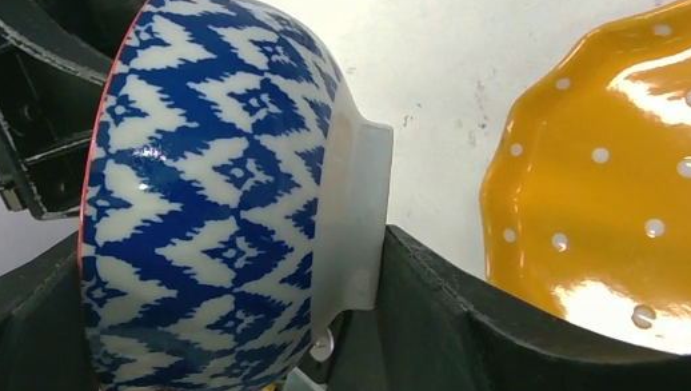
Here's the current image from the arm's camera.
How far into the scene is the surface at (292,144), counting from the camera, in cm?
Answer: Close to 11.7 cm.
Need depth of the surface at (50,290) from the camera. (in cm)
Answer: About 9.0 cm.
How far away does the surface at (614,214) sit from the point where this was shot, in cm?
Answer: That's 30.0 cm.
Estimate the distance between the camera and the surface at (478,74). (in cm)
Answer: Its depth is about 42.0 cm.
distance from camera to the surface at (550,122), in cm?
Answer: Depth: 32.4 cm.
